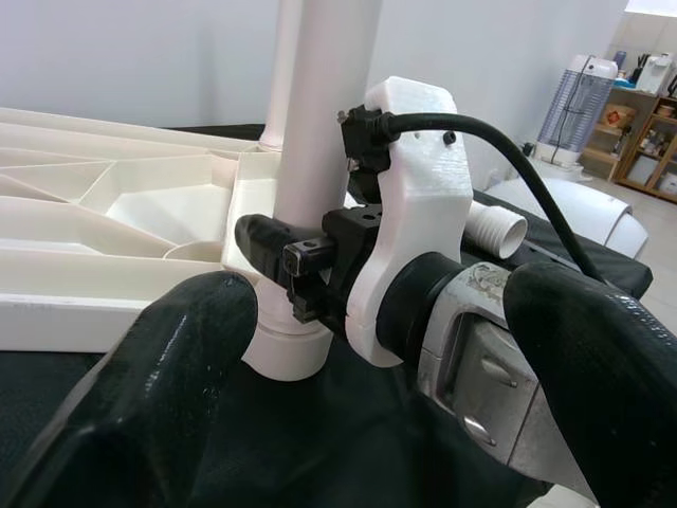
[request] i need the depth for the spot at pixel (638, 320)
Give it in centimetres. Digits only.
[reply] 6.8
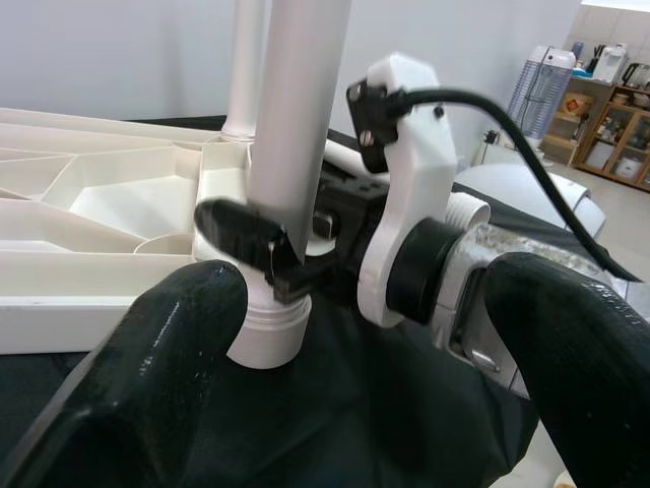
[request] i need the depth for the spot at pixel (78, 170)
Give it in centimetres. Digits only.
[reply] 35.7
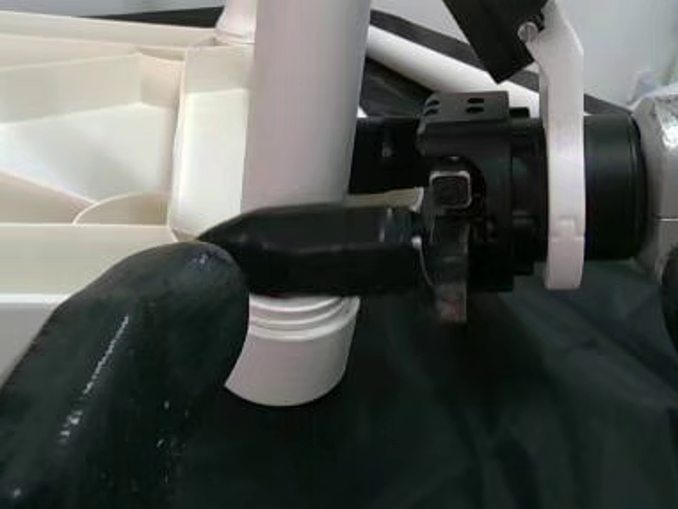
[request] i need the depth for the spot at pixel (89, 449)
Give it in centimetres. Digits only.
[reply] 6.3
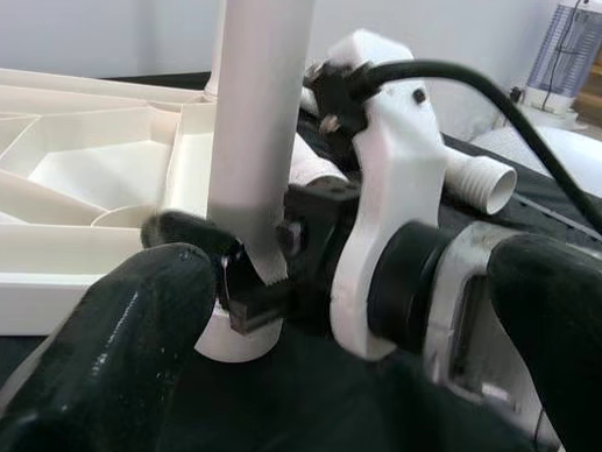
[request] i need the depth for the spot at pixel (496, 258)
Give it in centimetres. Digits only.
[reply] 9.3
